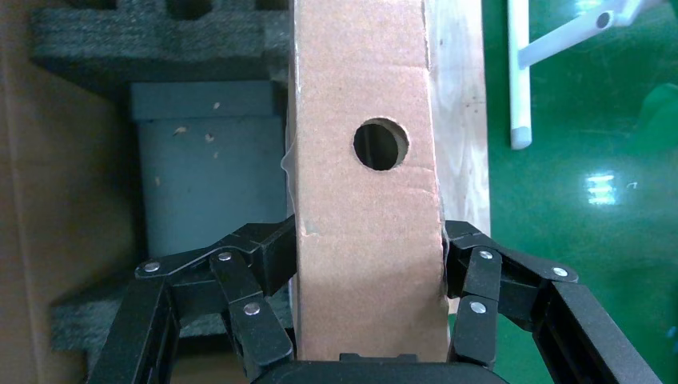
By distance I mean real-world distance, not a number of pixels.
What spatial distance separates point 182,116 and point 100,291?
0.195m

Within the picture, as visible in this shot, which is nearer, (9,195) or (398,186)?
(398,186)

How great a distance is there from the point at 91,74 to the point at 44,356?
0.852ft

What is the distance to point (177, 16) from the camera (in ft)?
1.043

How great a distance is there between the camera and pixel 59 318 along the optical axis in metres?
0.300

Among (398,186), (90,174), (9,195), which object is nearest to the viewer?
(398,186)

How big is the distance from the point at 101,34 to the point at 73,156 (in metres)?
0.131

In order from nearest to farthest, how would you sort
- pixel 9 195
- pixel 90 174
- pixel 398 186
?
pixel 398 186 < pixel 9 195 < pixel 90 174

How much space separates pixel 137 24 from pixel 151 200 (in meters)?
0.187

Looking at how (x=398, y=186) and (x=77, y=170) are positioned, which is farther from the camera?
(x=77, y=170)

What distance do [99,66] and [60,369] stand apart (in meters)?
0.279

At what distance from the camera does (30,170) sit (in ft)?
0.972

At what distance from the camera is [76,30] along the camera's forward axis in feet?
0.969

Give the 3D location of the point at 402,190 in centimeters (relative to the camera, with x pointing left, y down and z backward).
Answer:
(-2.1, -0.2, -12.2)

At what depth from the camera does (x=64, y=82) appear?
0.345 metres

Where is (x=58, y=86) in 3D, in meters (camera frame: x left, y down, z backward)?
(0.275, -0.106, -0.336)

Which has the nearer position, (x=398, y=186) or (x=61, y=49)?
(x=398, y=186)

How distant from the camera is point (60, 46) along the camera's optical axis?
29.5 centimetres

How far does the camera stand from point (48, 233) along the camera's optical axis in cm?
31.0

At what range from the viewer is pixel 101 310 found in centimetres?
30.3

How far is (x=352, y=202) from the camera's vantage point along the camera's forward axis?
0.120m

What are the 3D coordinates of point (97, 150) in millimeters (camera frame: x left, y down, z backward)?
(279, -52, -397)

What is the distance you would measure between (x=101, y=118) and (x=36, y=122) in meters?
0.104
